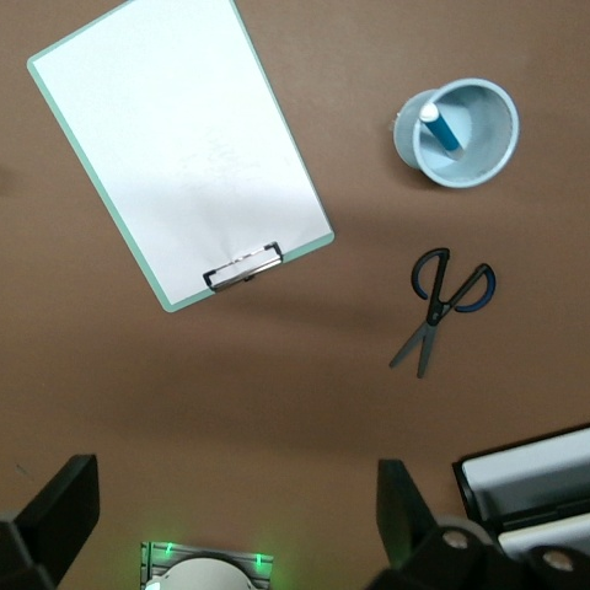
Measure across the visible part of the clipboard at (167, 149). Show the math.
Actual size ~ 22.1 cm
Endpoints: (92, 182), (276, 102)
Apparent size = sqrt((276 - 92)**2 + (182 - 102)**2) = 201 px
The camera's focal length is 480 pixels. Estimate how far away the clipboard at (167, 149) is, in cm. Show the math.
Depth = focal length * actual size / apparent size = 480 * 22.1 / 201 = 52.8 cm
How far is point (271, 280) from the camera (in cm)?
56.0
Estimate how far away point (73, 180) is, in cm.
53.1
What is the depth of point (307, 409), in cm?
61.4
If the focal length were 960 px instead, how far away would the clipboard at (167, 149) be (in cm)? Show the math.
Depth = focal length * actual size / apparent size = 960 * 22.1 / 201 = 105.6 cm
